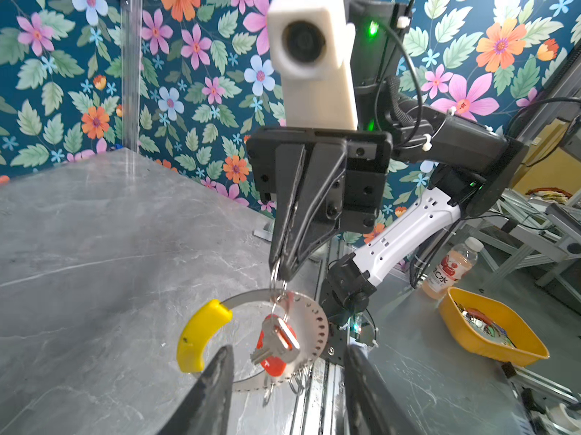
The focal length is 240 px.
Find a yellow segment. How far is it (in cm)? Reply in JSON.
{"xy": [201, 338], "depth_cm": 14.1}
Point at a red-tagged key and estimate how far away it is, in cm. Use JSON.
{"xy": [276, 346], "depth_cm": 11.7}
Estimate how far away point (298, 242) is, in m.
0.131
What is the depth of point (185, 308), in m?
0.447
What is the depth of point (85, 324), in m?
0.370
